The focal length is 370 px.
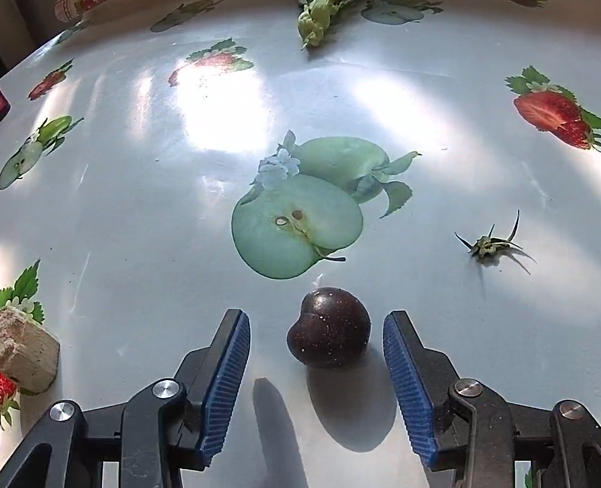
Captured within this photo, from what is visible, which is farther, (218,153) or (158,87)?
(158,87)

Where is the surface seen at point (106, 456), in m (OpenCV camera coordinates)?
(-0.046, 0.051, 0.067)

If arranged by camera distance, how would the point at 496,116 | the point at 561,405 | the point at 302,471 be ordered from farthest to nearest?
the point at 496,116 → the point at 302,471 → the point at 561,405

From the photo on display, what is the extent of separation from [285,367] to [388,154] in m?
0.118

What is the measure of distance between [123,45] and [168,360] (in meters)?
0.398

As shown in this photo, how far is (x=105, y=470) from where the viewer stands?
11.2cm

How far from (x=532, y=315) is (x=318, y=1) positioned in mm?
285

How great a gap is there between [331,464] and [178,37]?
1.309 ft

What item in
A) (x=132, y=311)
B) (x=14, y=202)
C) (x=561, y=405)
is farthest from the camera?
(x=14, y=202)

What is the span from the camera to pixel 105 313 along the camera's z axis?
0.503ft

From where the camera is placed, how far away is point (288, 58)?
25.8 cm

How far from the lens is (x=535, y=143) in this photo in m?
0.174

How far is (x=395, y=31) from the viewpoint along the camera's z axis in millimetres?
268

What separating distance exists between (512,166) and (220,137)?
0.554ft

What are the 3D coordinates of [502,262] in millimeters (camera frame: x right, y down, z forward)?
(85, 9, 139)

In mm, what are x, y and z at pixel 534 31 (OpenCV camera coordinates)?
(227, -204, 256)

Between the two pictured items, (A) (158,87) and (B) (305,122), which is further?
(A) (158,87)

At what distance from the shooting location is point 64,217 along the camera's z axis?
0.196 m

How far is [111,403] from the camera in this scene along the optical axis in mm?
129

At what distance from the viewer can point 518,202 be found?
0.154 metres

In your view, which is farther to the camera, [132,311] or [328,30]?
[328,30]

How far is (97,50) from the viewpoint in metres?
0.375

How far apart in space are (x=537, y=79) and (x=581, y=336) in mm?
197
